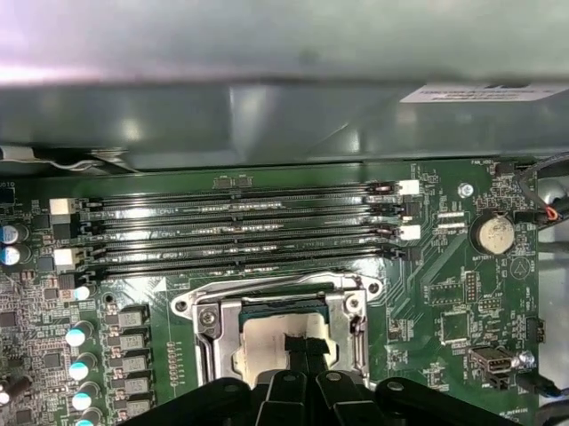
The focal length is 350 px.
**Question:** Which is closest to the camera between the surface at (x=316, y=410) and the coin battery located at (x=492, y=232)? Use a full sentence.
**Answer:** Of the surface at (x=316, y=410) and the coin battery located at (x=492, y=232), the one in front from the camera's view is the surface at (x=316, y=410).

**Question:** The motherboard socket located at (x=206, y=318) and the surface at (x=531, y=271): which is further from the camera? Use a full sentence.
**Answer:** Ranking the motherboard socket located at (x=206, y=318) and the surface at (x=531, y=271) by depth, the farther comes out as the surface at (x=531, y=271).

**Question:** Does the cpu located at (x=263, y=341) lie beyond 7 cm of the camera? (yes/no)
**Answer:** Yes.

